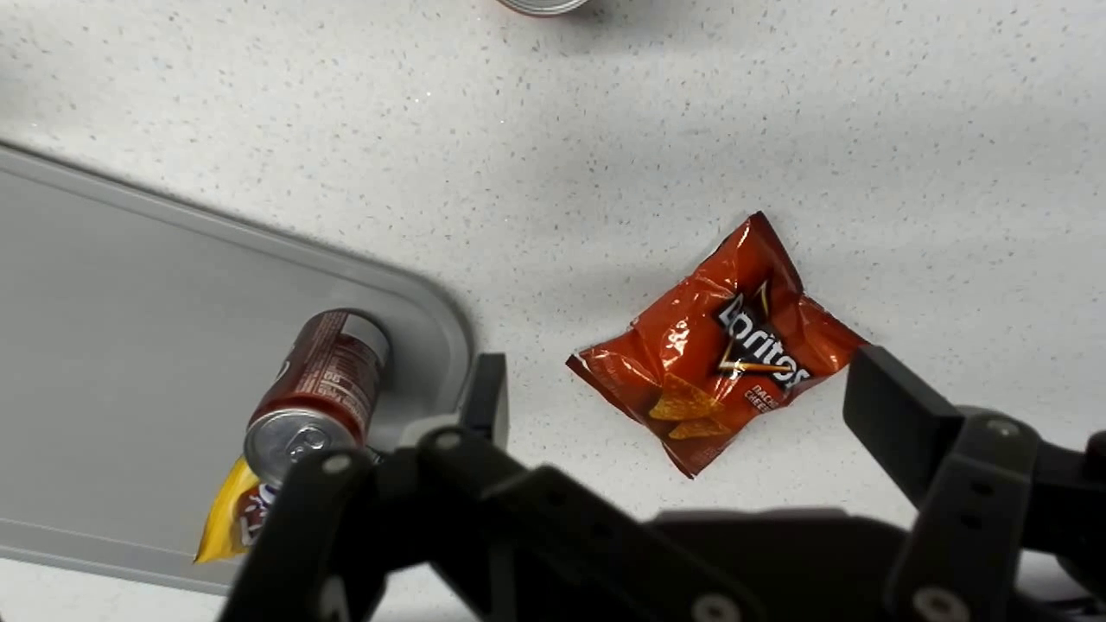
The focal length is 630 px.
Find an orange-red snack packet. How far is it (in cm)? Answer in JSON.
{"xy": [716, 354], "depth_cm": 38.2}
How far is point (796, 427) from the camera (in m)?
0.461
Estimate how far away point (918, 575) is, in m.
0.075
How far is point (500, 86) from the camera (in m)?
0.338
